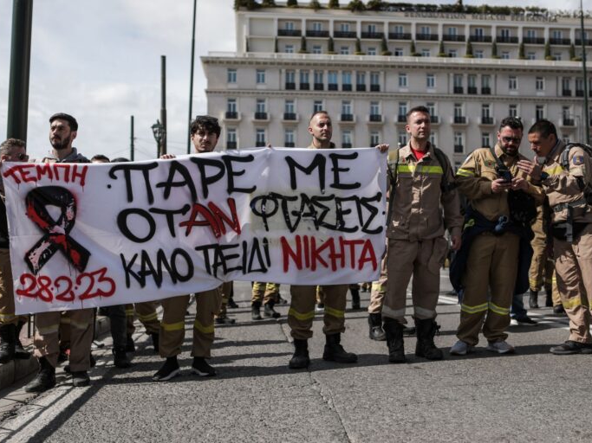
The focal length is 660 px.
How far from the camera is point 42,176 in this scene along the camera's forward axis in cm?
527

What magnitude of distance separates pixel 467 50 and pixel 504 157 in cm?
7121

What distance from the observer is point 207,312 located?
5.30 meters

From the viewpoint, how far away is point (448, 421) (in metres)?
3.61

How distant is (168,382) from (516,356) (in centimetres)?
284

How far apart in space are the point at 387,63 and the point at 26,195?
6594cm

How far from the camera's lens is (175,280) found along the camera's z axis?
17.5 ft

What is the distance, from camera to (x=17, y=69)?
6.76m

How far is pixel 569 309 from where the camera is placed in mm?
5664

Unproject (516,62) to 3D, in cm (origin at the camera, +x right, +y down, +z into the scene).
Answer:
(2321, -1677, 6960)

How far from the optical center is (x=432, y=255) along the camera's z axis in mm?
5581

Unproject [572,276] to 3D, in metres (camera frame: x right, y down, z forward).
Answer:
(2.38, 0.47, 5.67)

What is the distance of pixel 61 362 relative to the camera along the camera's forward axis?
19.6 feet

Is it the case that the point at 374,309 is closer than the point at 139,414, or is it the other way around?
the point at 139,414

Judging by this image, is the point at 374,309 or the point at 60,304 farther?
the point at 374,309

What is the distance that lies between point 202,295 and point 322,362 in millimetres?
1136

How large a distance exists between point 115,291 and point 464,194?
3041 mm

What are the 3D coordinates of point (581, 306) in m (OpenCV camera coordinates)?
(2.43, 0.73, 5.62)

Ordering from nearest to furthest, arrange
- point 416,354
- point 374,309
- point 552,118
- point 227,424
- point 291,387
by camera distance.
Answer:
point 227,424
point 291,387
point 416,354
point 374,309
point 552,118

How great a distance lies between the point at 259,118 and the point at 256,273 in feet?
203

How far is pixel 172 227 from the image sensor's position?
5.41 m

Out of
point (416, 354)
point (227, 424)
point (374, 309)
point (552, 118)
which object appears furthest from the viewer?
point (552, 118)

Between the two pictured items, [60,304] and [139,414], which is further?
[60,304]
